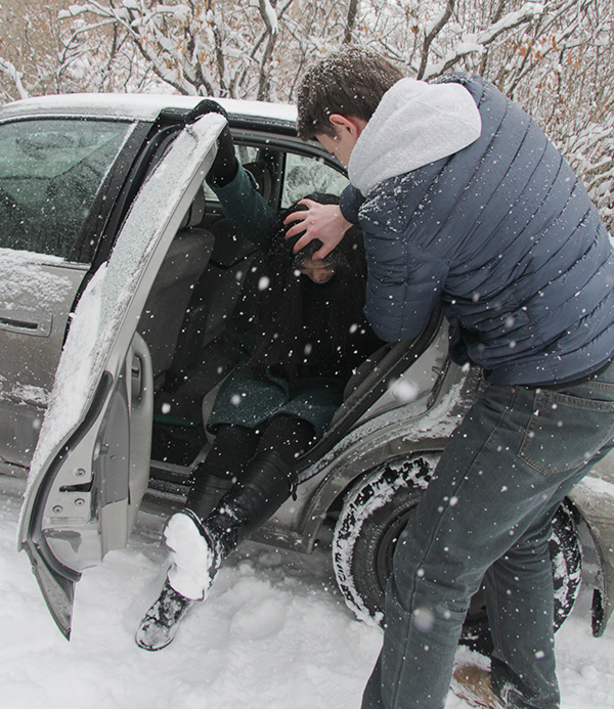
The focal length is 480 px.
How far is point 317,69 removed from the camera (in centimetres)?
125

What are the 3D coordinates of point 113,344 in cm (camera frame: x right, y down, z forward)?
(-48, -3, 118)

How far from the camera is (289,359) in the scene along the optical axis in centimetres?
191

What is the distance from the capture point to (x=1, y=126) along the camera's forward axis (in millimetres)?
1876

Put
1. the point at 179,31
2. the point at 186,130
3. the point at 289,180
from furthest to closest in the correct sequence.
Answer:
the point at 179,31
the point at 289,180
the point at 186,130

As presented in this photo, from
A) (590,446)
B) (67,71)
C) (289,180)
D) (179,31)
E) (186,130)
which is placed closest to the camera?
(590,446)

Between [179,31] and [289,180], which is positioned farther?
[179,31]

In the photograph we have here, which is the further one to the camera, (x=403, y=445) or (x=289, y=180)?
(x=289, y=180)

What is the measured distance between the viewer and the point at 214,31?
414cm

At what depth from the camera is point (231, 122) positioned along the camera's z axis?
5.90ft

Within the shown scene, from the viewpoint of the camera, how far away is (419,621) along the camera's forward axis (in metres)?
1.15

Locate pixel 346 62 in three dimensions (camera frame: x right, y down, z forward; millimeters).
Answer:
(98, -727, 1200)

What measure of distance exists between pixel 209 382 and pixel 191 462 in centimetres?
69

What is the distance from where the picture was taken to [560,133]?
17.1 ft

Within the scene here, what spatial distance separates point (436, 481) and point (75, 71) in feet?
23.0

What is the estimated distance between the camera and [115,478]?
1373 millimetres

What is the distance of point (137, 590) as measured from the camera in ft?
5.83

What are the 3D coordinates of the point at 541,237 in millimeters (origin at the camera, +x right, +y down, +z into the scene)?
(496, -246, 1017)

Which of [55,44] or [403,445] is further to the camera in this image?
[55,44]

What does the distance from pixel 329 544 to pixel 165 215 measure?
1403 mm

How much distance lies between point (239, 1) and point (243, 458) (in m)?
4.35

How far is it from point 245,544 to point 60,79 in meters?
6.40

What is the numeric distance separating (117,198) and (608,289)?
1489 mm
